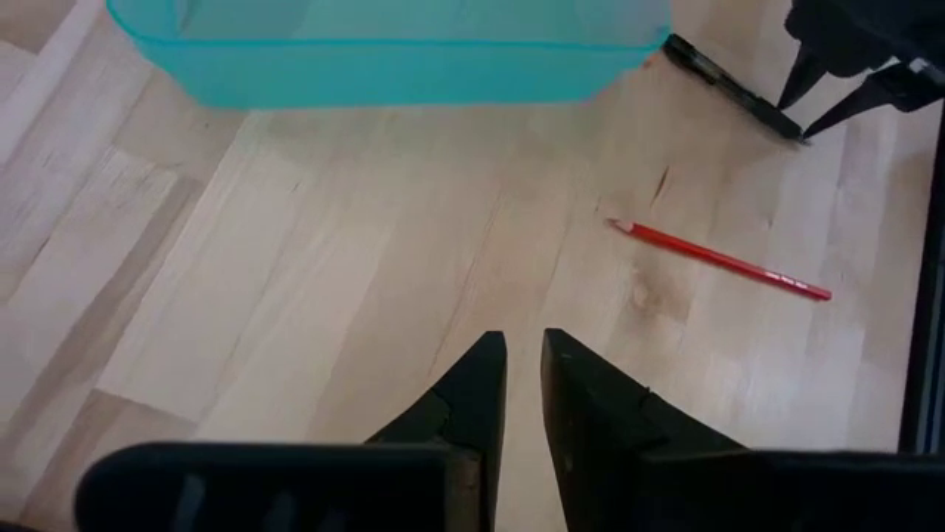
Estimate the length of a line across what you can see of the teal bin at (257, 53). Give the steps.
Actual span: about 23.4 cm
Opposite edges: (143, 54), (648, 54)
Apparent span = 648 - 143 = 505 px
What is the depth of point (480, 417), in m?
0.066
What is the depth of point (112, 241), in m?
0.230
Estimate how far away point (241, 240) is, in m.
0.244
